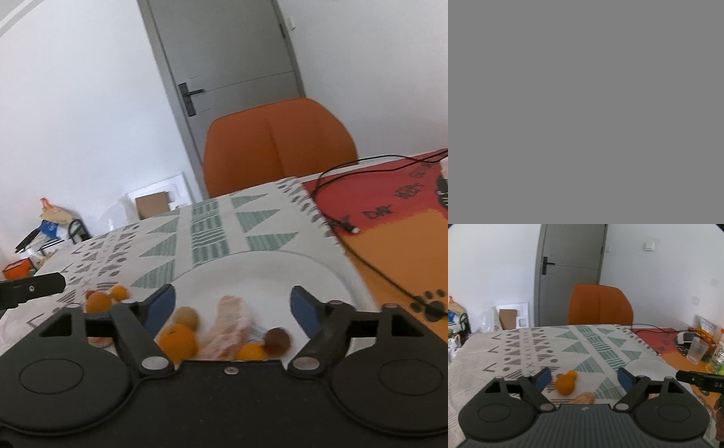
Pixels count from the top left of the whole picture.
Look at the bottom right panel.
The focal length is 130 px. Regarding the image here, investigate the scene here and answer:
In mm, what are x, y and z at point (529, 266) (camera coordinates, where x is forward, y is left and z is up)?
(1273, 668, 878)

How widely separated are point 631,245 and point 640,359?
4.259 feet

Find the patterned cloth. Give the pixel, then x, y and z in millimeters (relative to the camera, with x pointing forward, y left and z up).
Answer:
(544, 344), at (388, 125, -18)

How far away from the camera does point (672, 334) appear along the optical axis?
2.130 ft

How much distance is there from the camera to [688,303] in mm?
638

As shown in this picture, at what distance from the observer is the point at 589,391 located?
0.26 m

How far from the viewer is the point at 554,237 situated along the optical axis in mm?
1177

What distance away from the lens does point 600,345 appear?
0.43 meters

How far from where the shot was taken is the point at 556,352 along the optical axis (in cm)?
36.2

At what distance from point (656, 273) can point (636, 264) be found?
10.37 inches

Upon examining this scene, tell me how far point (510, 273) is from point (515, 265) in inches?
4.53

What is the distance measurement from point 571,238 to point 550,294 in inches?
32.05

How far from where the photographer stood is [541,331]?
0.46 metres

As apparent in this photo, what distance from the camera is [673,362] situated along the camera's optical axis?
40.1 cm

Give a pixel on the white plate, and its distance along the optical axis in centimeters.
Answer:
(643,365), 31.7 centimeters

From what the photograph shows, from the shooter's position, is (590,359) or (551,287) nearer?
(590,359)

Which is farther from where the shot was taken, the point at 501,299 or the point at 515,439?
the point at 501,299

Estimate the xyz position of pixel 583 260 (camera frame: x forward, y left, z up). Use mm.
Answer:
(1479, 22, 1037)

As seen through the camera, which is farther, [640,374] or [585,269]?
[585,269]
